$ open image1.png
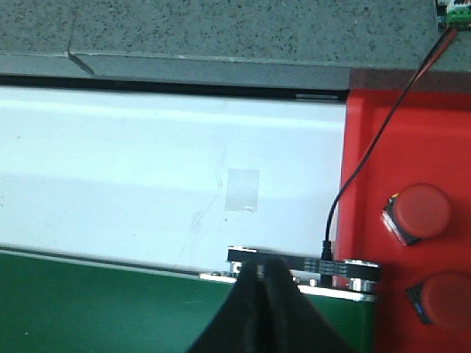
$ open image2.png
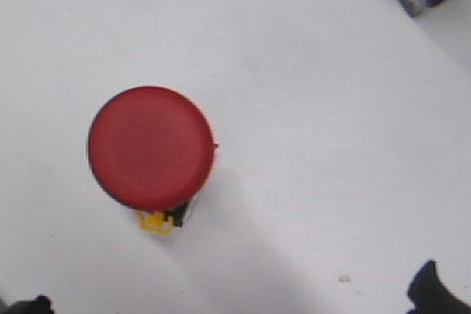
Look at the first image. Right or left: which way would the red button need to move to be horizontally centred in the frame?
left
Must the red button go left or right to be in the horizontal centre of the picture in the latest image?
right
